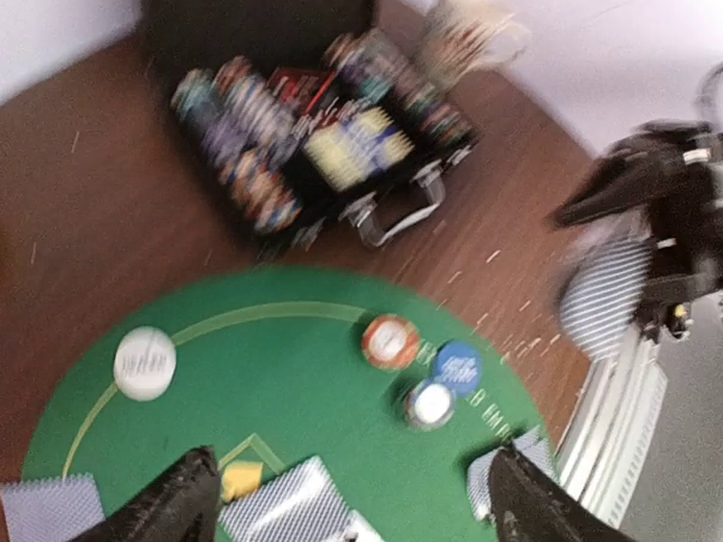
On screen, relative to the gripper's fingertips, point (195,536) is lower.
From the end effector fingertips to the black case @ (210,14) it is 408 millimetres.
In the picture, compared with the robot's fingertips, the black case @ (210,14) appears higher.
